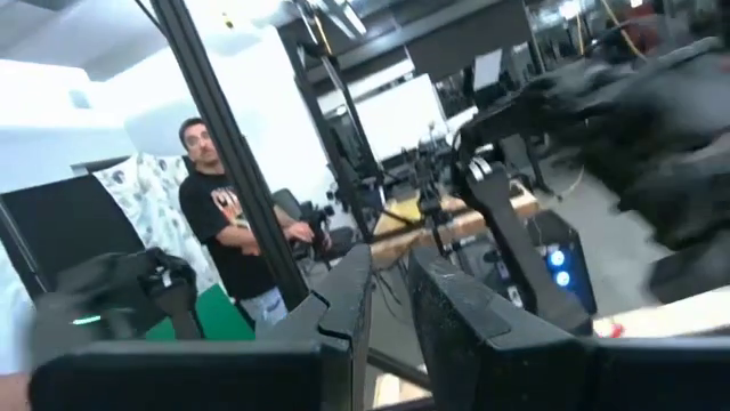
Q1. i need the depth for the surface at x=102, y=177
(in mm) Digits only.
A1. 2400

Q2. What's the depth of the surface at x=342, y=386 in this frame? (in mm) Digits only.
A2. 44

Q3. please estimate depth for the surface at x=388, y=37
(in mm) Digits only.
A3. 4650

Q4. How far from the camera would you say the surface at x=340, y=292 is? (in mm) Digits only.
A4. 75

